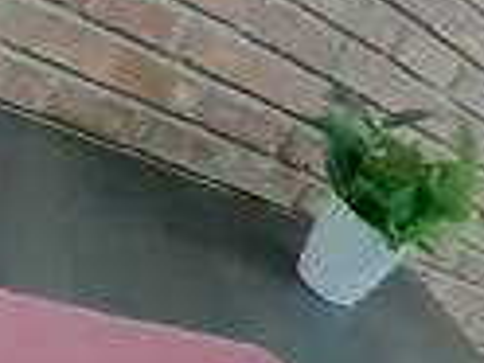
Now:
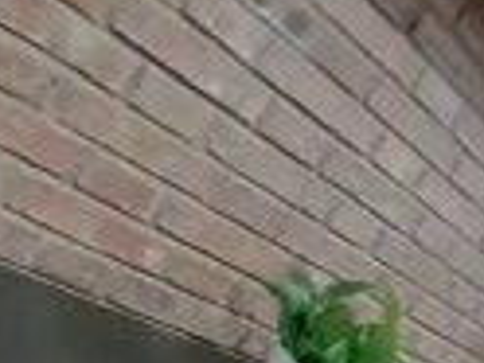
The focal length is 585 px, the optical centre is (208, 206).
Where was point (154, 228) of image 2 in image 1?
[181, 62]
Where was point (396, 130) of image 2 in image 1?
out of view
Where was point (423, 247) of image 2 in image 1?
out of view
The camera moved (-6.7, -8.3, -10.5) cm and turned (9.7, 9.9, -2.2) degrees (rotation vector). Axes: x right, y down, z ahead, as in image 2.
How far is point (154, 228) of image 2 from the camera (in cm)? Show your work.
In image 1: (181, 62)
Lens distortion: small
Corrected for the turn = (181, 62) rotated by (-9.7, -9.9, 2.2) degrees = (83, 159)
Disparity in x = 83 - 154 = -71 px
Pixels from centre = 83 - 208 = -125 px
Depth = (focal length · move right - pixels from centre · move ahead) / disparity = (585 · (-6.7) - (-125) · (-10.5)) / (-71) = (-3919.5 - 1312.5) / (-71) = -5232 / (-71) = 73.7 cm
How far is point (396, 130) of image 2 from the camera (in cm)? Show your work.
In image 1: out of view, so can't triangulate
Depth ≈ 85.1 cm
